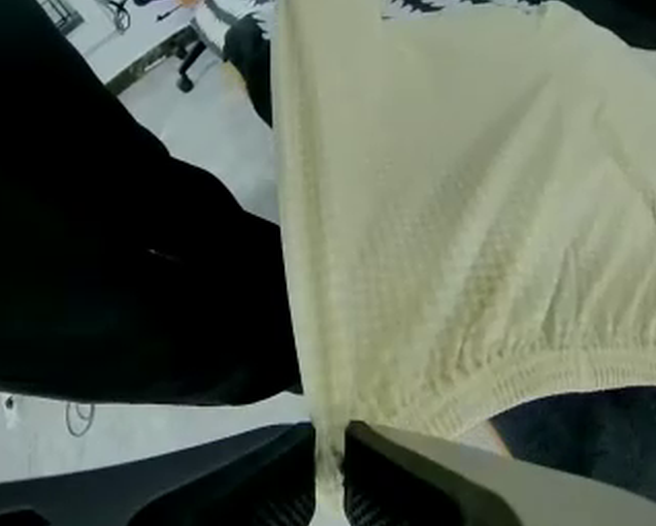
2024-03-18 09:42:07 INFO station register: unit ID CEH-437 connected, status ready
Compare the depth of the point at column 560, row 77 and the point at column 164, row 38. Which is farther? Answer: The point at column 164, row 38 is further away.
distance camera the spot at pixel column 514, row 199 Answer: Estimated at 168 millimetres.
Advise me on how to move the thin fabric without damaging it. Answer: Grip it gently but firmly and lift it slowly so it doesn't snag or tear.
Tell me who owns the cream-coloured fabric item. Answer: I can't tell who owns it from the photo.
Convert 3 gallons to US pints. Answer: Three US gallons equal 24 US pints.
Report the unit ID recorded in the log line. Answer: The unit ID recorded is CEH-437.
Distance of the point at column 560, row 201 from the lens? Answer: 166 millimetres, roughly.
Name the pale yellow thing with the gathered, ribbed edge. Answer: A piece of cloth, likely a garment
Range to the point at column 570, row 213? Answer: The depth is 163 millimetres.
